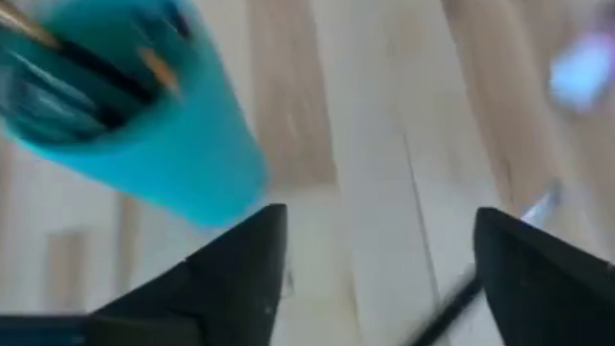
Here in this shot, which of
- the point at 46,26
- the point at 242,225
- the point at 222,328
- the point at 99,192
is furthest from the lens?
the point at 99,192

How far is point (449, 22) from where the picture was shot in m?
0.299

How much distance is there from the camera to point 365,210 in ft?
0.866

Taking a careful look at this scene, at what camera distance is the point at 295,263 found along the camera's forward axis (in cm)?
26.0

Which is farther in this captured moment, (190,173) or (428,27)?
(428,27)

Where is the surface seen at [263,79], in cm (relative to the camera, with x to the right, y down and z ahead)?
(-2.8, -6.2, 30.4)

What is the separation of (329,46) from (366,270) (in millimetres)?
148

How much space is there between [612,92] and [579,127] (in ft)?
0.109

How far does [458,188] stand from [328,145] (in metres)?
0.080

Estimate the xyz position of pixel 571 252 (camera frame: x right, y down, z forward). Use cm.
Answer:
(4.6, 1.4, 7.8)

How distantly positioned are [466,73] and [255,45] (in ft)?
0.464

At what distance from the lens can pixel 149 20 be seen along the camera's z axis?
0.577 ft

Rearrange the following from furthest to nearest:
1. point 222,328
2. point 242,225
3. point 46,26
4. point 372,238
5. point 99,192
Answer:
1. point 99,192
2. point 372,238
3. point 46,26
4. point 242,225
5. point 222,328

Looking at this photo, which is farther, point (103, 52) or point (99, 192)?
point (99, 192)

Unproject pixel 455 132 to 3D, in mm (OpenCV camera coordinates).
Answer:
(89, -24, 272)

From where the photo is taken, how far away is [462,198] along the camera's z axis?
25.8cm

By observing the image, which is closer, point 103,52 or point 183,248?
point 103,52

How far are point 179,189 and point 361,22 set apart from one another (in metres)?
0.177

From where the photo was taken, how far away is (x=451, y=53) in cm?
29.0

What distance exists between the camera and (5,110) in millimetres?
162

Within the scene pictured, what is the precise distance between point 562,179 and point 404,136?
3.63 inches

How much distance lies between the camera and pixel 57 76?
0.183m

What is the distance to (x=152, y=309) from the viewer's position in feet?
0.203
